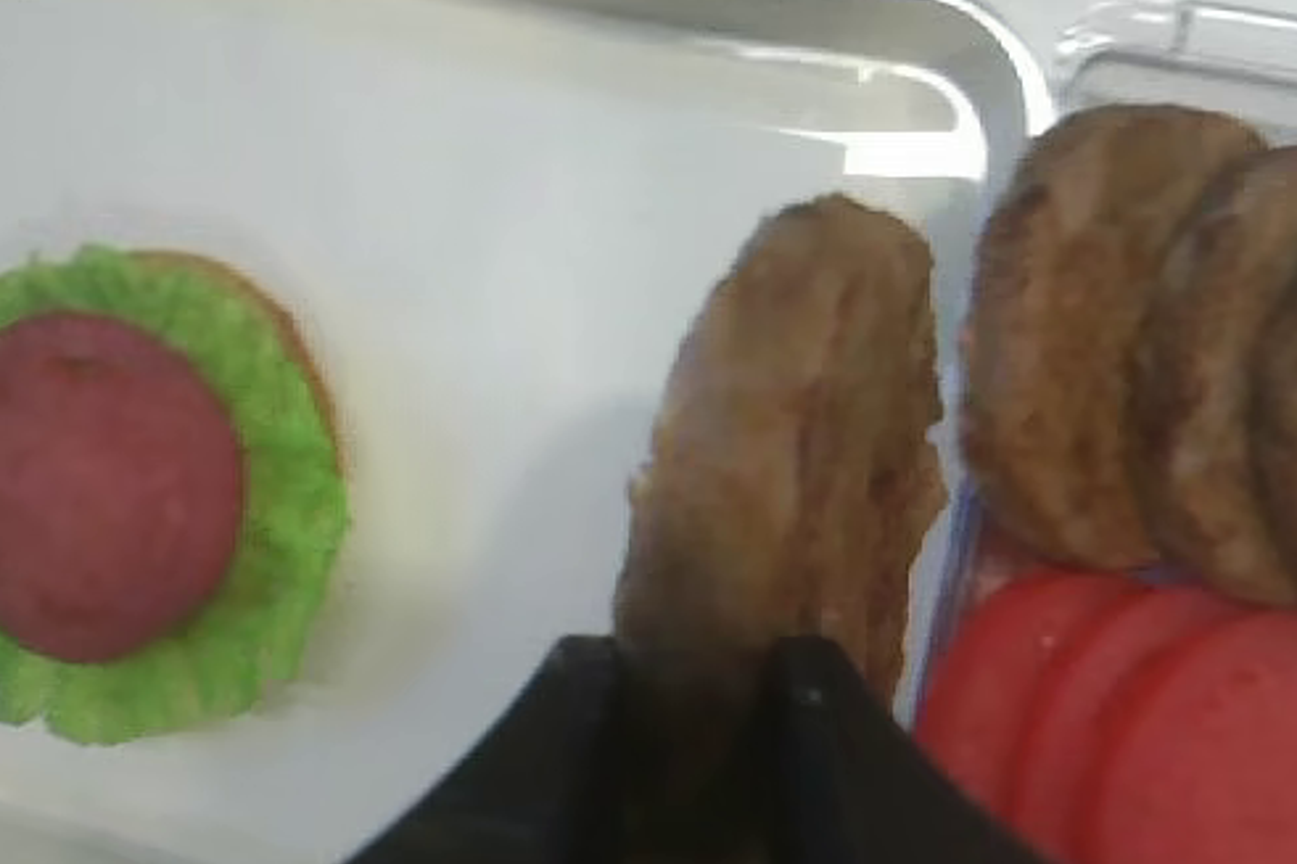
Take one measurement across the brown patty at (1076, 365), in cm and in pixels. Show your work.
Real size ≈ 8.1 cm
Opposite edges: (1031, 541), (1144, 106)
Size in the image = √((1144 - 1031)² + (541 - 106)²) = 449 px
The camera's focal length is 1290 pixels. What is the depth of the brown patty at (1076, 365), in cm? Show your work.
Depth = focal length × real size / size in the image = 1290 × 8.1 / 449 = 23.3 cm
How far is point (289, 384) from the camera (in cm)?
29.7
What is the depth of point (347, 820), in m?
0.324
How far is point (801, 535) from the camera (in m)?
0.120
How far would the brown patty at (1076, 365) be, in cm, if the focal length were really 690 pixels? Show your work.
Depth = focal length × real size / size in the image = 690 × 8.1 / 449 = 12.4 cm
